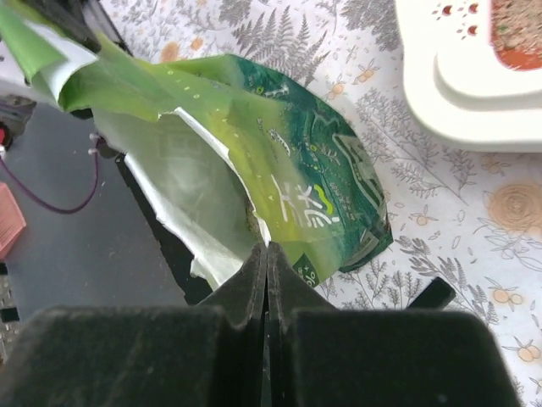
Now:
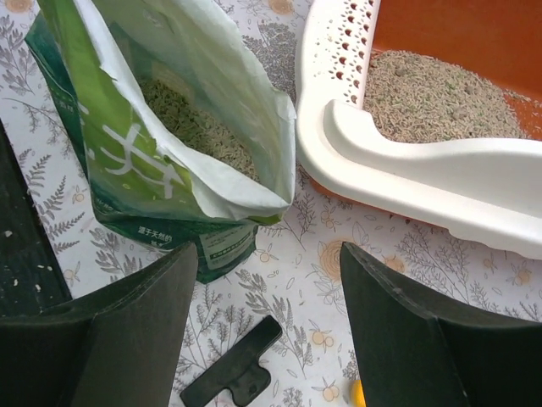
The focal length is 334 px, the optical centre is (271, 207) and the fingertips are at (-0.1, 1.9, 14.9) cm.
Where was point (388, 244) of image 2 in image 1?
out of view
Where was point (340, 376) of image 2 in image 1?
[538, 336]
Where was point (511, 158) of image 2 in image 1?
out of view
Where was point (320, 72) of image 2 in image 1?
[421, 19]
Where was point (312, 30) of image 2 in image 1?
out of view
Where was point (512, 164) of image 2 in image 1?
out of view
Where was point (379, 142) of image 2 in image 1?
[510, 79]
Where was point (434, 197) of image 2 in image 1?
out of view
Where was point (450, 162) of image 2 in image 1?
out of view
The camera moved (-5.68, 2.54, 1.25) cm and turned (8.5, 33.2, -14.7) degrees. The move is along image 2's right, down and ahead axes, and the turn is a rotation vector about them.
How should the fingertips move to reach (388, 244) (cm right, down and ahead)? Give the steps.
Match in image 1: out of view, so can't triangulate
Depth ≈ 34.5 cm
Right of the camera = (x - centre x) × depth / focal length = (388 - 271) × 34.5 / 334 = 12.1 cm
Down from the camera = (y - centre y) × depth / focal length = (244 - 207) × 34.5 / 334 = 3.8 cm
From the fingertips = (right, down, depth) - fingertips = (12.1, 3.8, 34.5) - (-0.1, 1.9, 14.9) = (12.2, 1.9, 19.6) cm
Between the fingers? no
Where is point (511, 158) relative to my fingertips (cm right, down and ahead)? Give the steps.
Match in image 1: out of view, so can't triangulate
Depth ≈ 20.5 cm
Right of the camera ≈ 14.9 cm
Down from the camera ≈ -3.1 cm
From the fingertips = (right, down, depth) - fingertips = (14.9, -3.1, 20.5) - (-0.1, 1.9, 14.9) = (15.0, -5.0, 5.6) cm
Between the fingers? no
